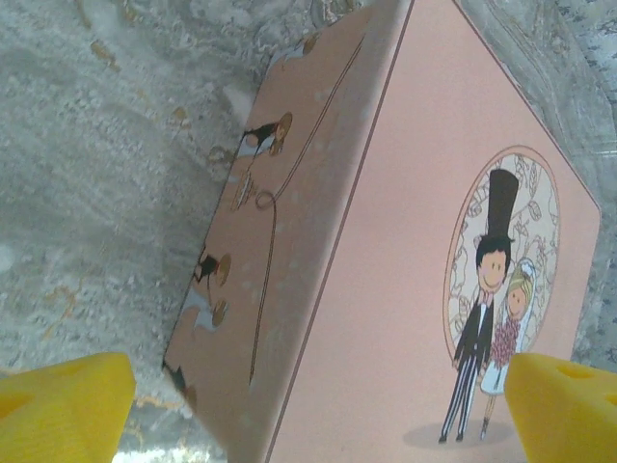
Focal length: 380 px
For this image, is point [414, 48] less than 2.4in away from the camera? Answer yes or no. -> No.
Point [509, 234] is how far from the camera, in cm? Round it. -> 18cm.
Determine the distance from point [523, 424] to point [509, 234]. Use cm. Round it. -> 11cm.
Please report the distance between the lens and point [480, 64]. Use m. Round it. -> 0.15m.
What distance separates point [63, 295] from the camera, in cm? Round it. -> 14cm.
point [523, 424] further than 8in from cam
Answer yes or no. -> No.
